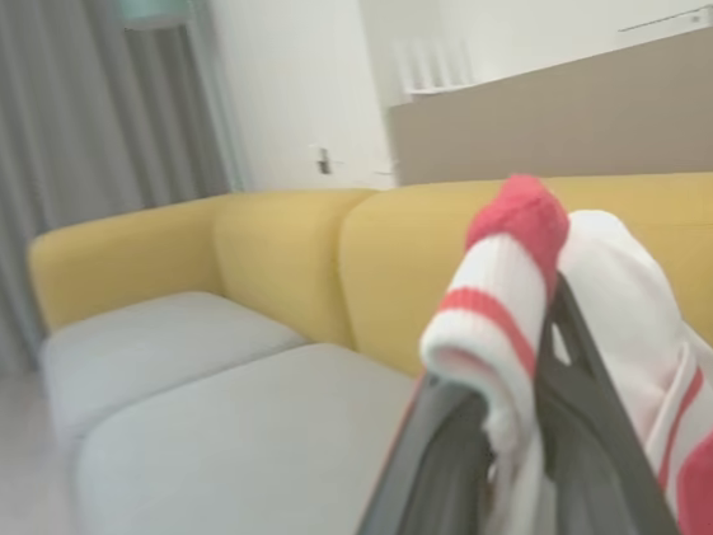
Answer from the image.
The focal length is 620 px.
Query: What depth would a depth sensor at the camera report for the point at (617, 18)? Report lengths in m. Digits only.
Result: 1.27
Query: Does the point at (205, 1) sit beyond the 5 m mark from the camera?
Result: No.
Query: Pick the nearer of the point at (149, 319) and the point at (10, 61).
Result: point at (149, 319)
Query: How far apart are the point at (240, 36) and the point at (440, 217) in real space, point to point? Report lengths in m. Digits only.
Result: 1.92
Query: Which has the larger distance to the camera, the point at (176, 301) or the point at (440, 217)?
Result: point at (176, 301)
